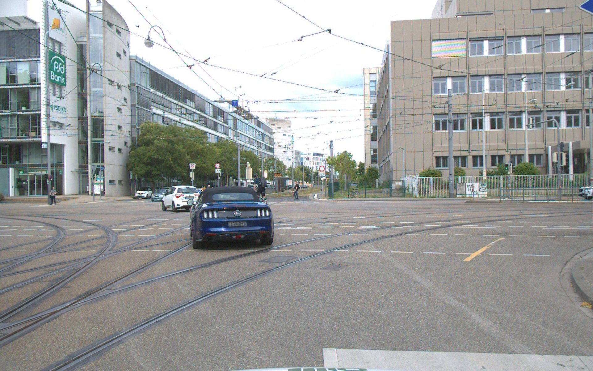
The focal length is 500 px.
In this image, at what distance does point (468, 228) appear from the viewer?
15.1 meters

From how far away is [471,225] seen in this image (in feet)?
52.0

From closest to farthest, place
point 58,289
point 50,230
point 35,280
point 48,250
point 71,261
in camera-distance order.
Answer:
point 58,289, point 35,280, point 71,261, point 48,250, point 50,230

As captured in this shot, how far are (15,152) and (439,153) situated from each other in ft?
182

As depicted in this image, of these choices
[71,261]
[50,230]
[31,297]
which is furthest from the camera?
[50,230]

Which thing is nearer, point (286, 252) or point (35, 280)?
point (35, 280)

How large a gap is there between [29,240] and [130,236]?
271cm

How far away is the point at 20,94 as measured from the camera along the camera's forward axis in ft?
212

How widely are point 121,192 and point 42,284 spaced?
6692 centimetres

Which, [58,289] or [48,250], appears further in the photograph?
[48,250]

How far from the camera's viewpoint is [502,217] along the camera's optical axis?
61.6 ft

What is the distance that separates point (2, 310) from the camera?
6006 mm

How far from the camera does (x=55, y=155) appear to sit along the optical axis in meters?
64.2

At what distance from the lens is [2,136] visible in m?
62.8

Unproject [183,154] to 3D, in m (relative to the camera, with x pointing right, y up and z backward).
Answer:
(-17.23, 3.88, -72.67)

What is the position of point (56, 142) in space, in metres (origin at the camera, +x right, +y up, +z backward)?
(-31.40, 4.82, -63.93)

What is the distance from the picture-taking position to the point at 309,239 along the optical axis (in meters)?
12.8

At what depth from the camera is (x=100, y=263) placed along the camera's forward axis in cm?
934

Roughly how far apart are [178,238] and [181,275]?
18.2 feet

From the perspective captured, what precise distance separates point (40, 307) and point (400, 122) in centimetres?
6247

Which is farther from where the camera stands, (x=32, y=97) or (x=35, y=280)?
(x=32, y=97)

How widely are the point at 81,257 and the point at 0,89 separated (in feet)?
210

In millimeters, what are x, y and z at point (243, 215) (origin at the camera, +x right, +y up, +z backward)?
(-1240, -679, -10731)
